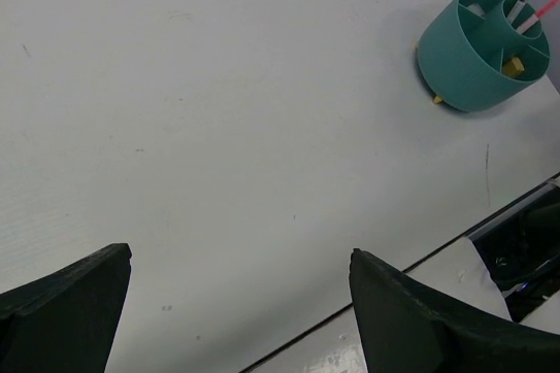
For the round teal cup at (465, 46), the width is 5.4 in.
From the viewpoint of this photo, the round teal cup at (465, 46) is 18.7 in away.
